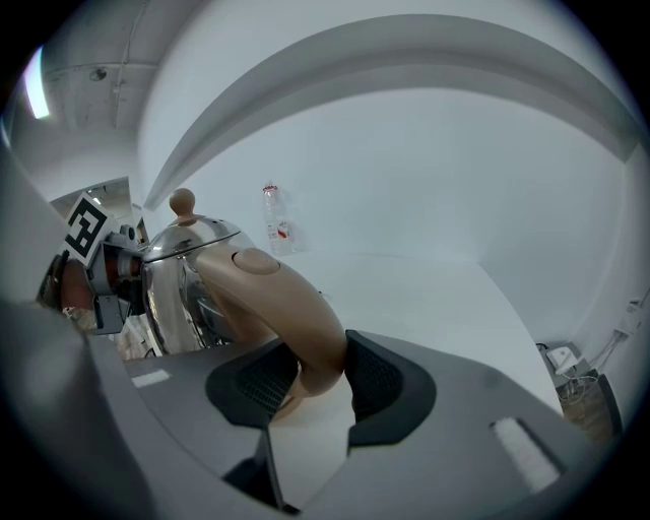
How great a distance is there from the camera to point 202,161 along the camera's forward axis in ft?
2.12

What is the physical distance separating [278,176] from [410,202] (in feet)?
1.48

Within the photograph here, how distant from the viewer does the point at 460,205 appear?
12.81 inches

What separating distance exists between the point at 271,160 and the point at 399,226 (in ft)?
1.65

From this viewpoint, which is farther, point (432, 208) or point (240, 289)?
point (432, 208)

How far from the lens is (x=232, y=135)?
1.697ft

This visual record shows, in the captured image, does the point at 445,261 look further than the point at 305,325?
Yes

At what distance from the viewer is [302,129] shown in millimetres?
417

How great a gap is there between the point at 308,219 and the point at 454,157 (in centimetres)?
48.4

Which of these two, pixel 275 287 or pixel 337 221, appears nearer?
pixel 275 287

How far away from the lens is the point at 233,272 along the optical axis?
74 millimetres

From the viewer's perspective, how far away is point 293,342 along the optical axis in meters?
0.07

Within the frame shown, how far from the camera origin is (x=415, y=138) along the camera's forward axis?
0.31 m

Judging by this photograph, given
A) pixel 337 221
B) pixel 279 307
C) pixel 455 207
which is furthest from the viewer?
pixel 337 221

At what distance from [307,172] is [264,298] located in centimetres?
49.9

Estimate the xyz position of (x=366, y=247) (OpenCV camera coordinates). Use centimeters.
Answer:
(13.1, -3.1, 48.6)

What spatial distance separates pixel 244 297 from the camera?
0.07m

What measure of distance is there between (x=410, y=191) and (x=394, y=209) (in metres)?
0.07

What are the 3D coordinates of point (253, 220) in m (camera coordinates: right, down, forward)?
(-0.319, -0.160, 0.632)

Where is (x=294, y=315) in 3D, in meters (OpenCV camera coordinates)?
(-0.016, 0.029, 0.073)

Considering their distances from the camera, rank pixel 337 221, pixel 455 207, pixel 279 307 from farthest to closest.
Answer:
pixel 337 221 → pixel 455 207 → pixel 279 307

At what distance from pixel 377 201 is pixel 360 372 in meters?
0.43

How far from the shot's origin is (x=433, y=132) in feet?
0.94
